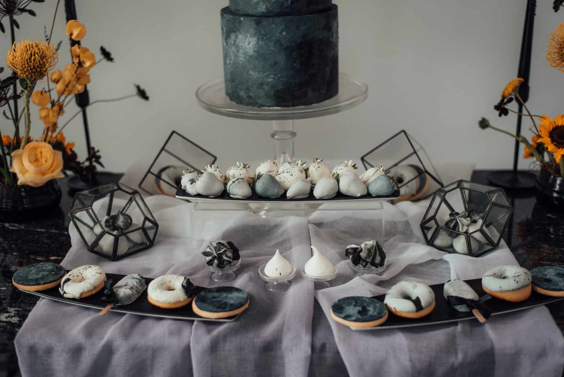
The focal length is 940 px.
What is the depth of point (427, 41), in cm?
223.1
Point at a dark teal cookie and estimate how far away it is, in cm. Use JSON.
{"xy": [358, 308], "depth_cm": 143.6}
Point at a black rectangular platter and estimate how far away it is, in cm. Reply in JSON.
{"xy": [284, 197], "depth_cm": 162.1}
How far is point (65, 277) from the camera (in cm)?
152.0
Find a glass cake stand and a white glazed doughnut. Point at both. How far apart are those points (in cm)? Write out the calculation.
Glass cake stand: at (282, 114), depth ≈ 166.1 cm
White glazed doughnut: at (410, 299), depth ≈ 144.8 cm
Offset in the image plane ≈ 35.9 cm
Depth offset = 166.1 − 144.8 = 21.3 cm
Distance = √(offset in the image plane² + depth offset²) = √(35.9² + 21.3²) = 41.7 cm
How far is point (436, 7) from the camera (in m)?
2.191
